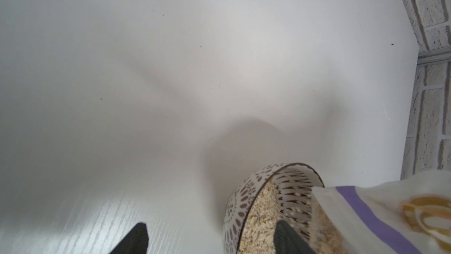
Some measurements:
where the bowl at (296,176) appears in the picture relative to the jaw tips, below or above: Above.
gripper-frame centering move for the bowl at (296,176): Right 7.6 centimetres / down 3.1 centimetres.
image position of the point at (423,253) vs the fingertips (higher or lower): Lower.
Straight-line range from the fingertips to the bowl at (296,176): 10.5 centimetres.
